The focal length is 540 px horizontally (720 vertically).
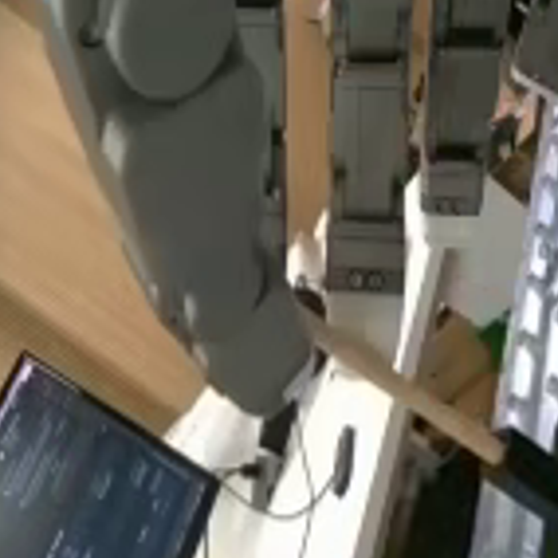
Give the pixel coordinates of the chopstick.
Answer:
[406, 390]

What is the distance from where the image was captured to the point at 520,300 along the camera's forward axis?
260 millimetres

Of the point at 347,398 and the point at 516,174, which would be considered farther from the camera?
the point at 516,174

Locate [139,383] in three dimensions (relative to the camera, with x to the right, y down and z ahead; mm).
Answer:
(-569, 318, 2341)

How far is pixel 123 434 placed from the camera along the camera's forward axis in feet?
2.699

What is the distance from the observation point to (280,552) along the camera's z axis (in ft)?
2.275

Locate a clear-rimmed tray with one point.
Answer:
[556,229]

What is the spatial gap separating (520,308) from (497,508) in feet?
0.249

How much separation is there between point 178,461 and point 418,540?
0.404m

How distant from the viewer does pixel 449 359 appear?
2.047m

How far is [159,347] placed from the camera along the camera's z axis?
237.1cm

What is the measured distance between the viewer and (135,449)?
2.684 ft

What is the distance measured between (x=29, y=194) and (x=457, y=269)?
7.376 ft

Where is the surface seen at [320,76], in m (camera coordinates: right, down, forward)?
(0.260, -0.962, 3.322)

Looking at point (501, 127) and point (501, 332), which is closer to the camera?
point (501, 332)

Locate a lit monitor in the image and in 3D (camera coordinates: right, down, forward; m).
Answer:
(53, 512), at (-0.304, 0.237, 0.793)

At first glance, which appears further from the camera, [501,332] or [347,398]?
[501,332]

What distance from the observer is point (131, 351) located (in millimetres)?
2362

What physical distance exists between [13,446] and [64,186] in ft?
6.006

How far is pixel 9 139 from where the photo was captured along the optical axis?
2.489 m
